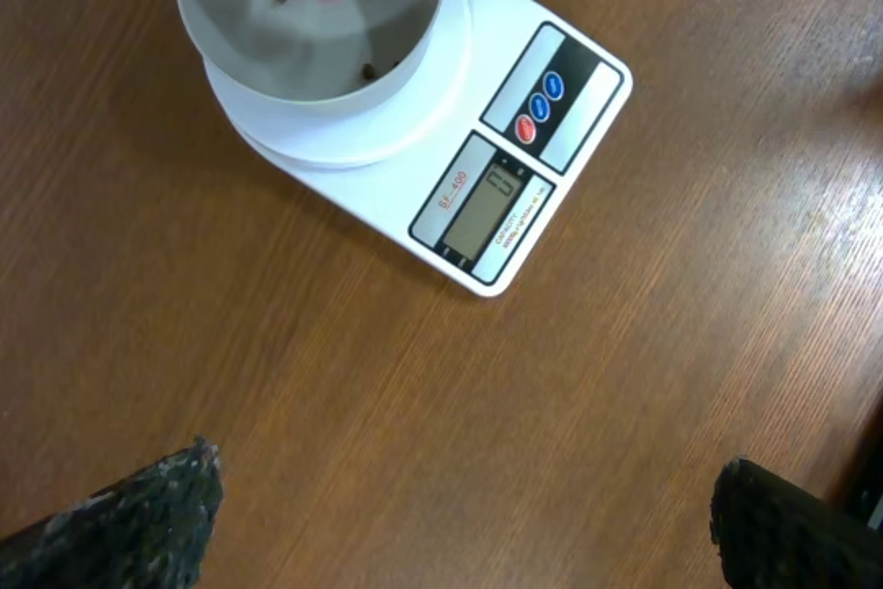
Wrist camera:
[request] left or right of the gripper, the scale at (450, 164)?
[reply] left
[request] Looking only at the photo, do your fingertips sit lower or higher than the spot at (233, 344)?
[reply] lower
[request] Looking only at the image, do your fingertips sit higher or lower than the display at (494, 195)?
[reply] lower
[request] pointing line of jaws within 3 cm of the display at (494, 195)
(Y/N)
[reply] Y
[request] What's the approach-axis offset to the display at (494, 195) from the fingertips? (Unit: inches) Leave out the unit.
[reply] 8.5
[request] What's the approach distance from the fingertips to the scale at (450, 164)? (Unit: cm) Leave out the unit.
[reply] 22.0
